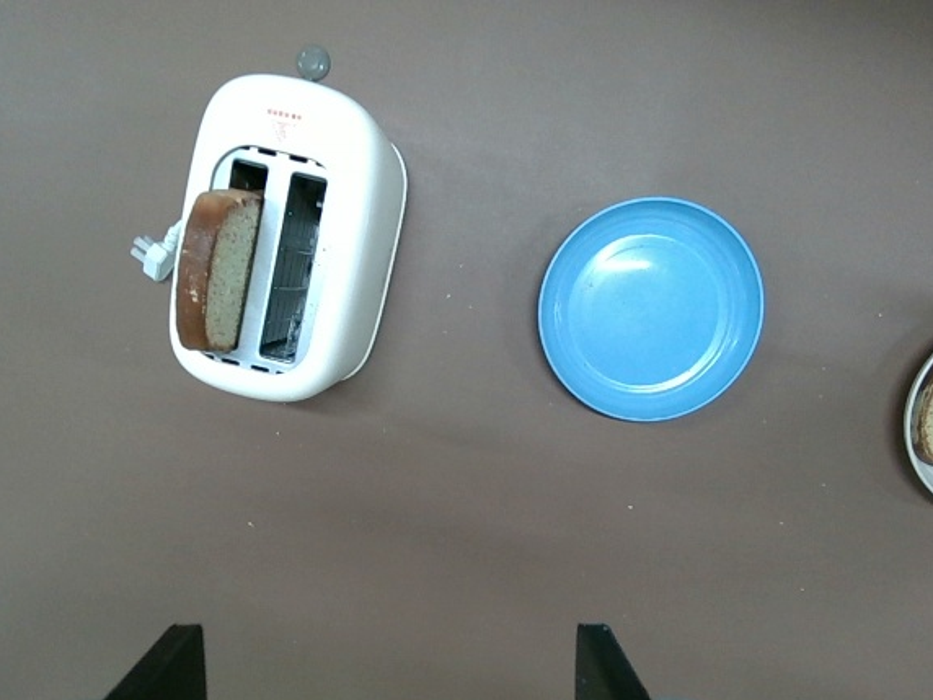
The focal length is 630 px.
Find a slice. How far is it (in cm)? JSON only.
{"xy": [216, 261], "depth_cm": 37.9}
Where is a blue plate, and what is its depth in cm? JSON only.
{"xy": [653, 292], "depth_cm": 57.1}
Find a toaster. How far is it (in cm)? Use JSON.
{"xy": [284, 137], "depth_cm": 41.6}
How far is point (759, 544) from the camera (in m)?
0.615
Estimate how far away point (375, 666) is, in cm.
66.5
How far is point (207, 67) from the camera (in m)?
0.566
